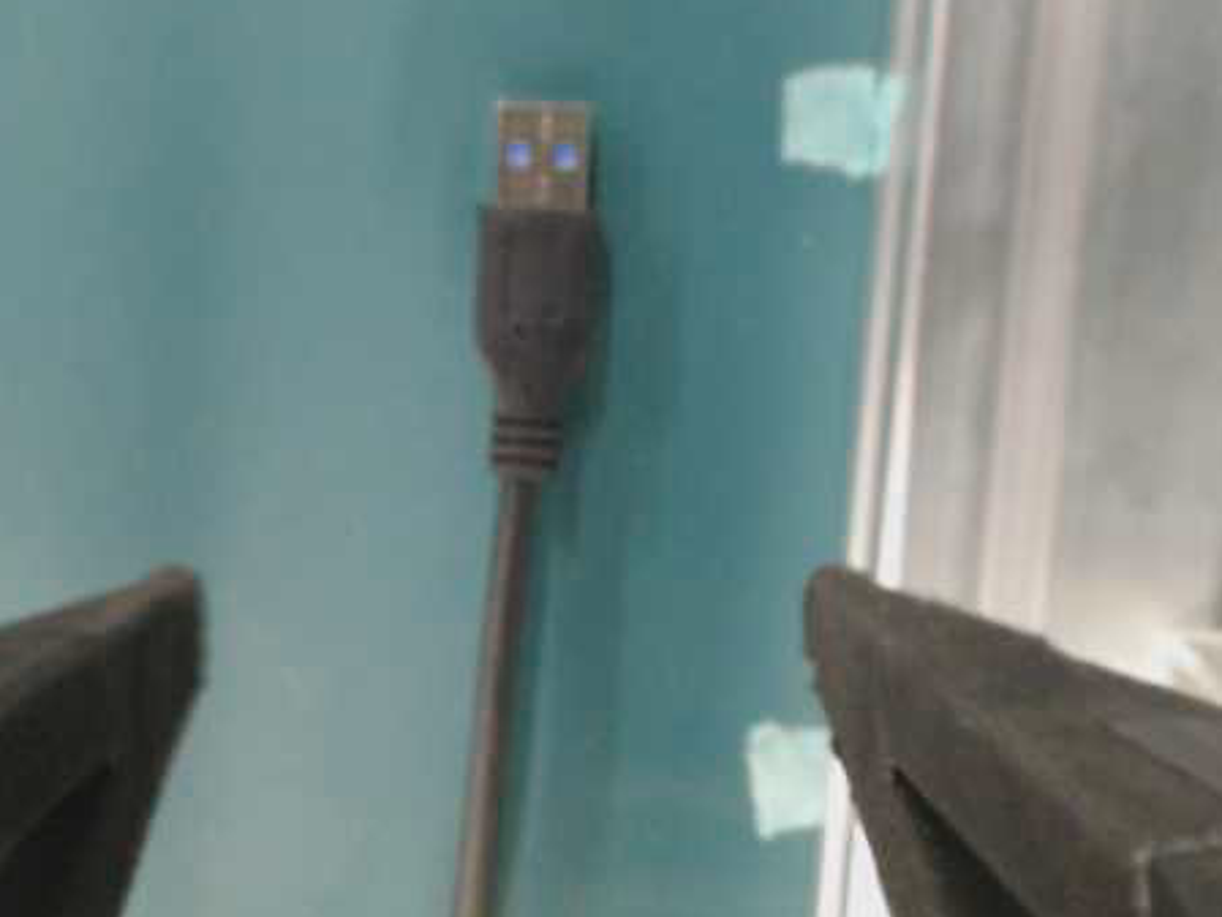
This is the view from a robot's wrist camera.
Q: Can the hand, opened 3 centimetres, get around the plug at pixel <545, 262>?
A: yep
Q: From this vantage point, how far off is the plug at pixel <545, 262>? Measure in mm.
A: 228 millimetres
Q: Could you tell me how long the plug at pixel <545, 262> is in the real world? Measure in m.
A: 0.048 metres
